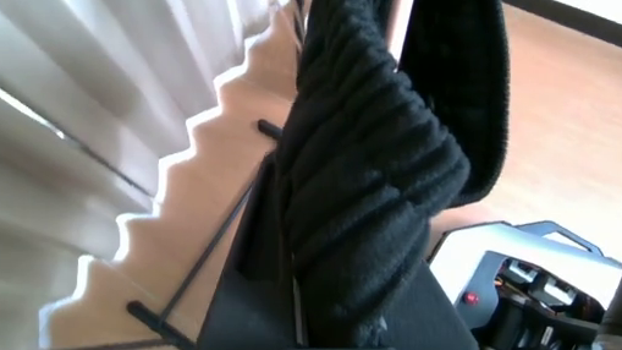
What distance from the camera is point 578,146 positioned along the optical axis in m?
1.45

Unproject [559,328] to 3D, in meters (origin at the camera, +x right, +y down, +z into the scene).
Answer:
(0.552, 0.343, 0.919)

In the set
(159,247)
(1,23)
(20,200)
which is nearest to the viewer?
(1,23)

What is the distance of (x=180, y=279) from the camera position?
1336mm

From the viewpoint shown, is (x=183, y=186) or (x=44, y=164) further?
(x=183, y=186)

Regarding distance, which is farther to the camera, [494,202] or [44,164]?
[494,202]

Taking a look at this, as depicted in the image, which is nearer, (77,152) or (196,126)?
(77,152)

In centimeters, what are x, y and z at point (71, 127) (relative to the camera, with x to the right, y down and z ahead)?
(-61.3, -12.1, 97.9)

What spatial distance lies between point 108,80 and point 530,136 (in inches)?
55.41

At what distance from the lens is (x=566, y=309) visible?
3.353 ft

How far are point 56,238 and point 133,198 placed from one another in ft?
0.93

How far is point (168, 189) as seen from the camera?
146.1 centimetres

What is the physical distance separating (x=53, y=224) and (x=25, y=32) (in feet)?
1.73

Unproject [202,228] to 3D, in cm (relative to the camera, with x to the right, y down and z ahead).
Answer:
(-38.7, 19.1, 140.0)

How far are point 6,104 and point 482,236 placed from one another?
3.798ft

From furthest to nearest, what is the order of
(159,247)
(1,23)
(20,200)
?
(159,247), (20,200), (1,23)

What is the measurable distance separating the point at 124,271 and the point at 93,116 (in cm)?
59.0

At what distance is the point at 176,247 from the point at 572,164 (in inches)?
55.32

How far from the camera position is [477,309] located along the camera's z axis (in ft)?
3.33

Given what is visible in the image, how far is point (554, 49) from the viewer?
62.98 inches

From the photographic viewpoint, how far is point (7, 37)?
737 millimetres

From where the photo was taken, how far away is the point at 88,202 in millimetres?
1180

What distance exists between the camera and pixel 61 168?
1000 mm
